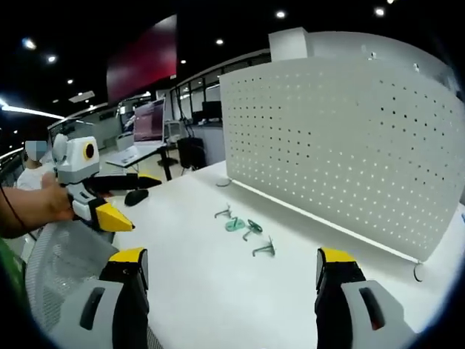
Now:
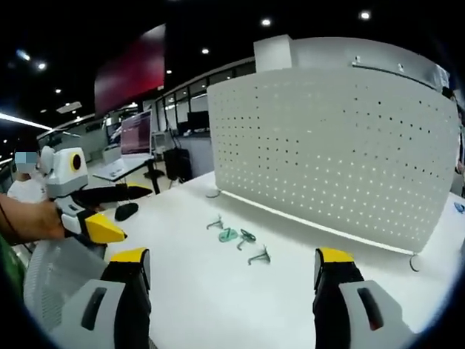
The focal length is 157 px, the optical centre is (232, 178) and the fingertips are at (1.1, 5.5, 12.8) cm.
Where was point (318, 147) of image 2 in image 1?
[330, 141]
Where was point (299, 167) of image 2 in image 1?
[310, 159]
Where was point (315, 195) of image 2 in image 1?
[325, 190]
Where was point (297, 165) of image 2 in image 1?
[308, 158]
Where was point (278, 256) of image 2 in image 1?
[283, 249]
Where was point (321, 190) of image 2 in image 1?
[332, 185]
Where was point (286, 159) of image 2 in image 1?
[297, 151]
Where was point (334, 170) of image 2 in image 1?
[345, 166]
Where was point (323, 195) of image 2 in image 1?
[334, 190]
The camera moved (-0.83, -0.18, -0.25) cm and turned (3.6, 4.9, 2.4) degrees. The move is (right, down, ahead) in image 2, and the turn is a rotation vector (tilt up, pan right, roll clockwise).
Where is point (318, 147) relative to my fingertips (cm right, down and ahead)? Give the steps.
Same point in image 1: (330, 141)
Lens distortion: too large to triangulate
Depth by eye ≈ 28.8 cm
Right of the camera ≈ 18.0 cm
Down from the camera ≈ -6.4 cm
From the fingertips = (right, down, depth) − fingertips = (18.0, -6.4, 28.8) − (1.1, 5.5, 12.8) = (16.9, -11.9, 16.0) cm
Between the fingers? no
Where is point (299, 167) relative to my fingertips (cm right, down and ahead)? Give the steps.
Same point in image 1: (310, 159)
Lens distortion: small
With the camera's turn undone = (310, 159) rotated by (-3.6, -4.9, -2.4) degrees = (293, 167)
Shift in x = 293 − 299 = -6 px, too small to triangulate
Depth by eye ≈ 33.3 cm
Right of the camera ≈ 15.4 cm
Down from the camera ≈ -2.5 cm
From the fingertips = (right, down, depth) − fingertips = (15.4, -2.5, 33.3) − (1.1, 5.5, 12.8) = (14.3, -8.0, 20.5) cm
Between the fingers? no
